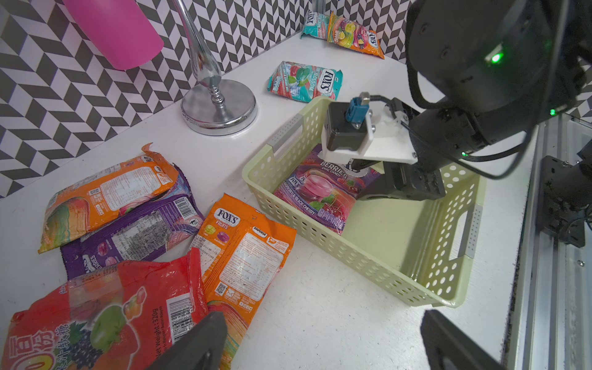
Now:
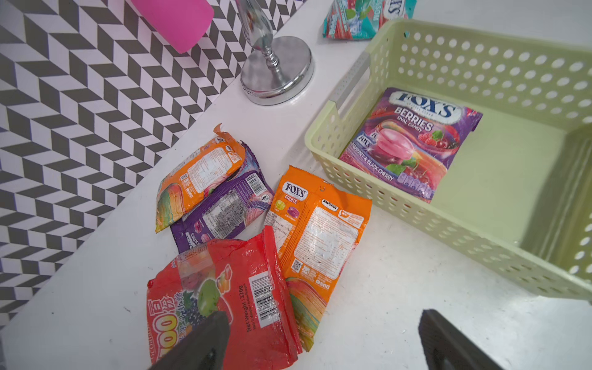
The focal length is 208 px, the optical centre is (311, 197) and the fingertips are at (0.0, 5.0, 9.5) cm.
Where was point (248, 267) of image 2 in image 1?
[167, 289]
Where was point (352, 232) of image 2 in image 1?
[278, 256]
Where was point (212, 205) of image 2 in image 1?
[127, 225]
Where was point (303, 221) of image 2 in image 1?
[232, 246]
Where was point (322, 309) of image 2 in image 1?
[243, 331]
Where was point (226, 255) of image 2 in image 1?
[141, 277]
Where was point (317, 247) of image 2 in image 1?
[244, 270]
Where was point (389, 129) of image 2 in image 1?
[315, 175]
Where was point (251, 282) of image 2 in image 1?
[169, 305]
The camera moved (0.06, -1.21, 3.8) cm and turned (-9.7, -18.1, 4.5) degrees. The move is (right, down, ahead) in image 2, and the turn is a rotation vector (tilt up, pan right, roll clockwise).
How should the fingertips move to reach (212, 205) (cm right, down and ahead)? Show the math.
In image 1: (127, 225)
Lens distortion: small
Without the rotation = (127, 225) rotated by (9.7, 18.1, -4.5) degrees = (223, 197)
Disparity in x = 223 − 212 = 11 px
Pixels from centre = 223 − 311 = -88 px
Depth = (focal length × move right − pixels from centre × move ahead) ÷ disparity = (208 × 0.06 − (-88) × 3.8) ÷ 11 = (12.48 − (-334.4)) ÷ 11 = 346.88 ÷ 11 = 31.5 cm
Right of the camera ≈ -15.2 cm
Down from the camera ≈ 1.2 cm
Offset = (right, down, depth) − fingertips = (-15.2, 1.2, 31.5) − (0.0, 5.0, 9.5) = (-15.2, -3.8, 22.0) cm
Is that point where the fingertips would close? no
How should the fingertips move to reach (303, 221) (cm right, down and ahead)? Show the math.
In image 1: (232, 246)
Lens distortion: small, but non-square pixels can throw off triangulation
Depth ≈ 26.3 cm
Right of the camera ≈ -1.1 cm
Down from the camera ≈ 2.9 cm
Offset = (right, down, depth) − fingertips = (-1.1, 2.9, 26.3) − (0.0, 5.0, 9.5) = (-1.1, -2.1, 16.8) cm
Is that point where the fingertips would close? no
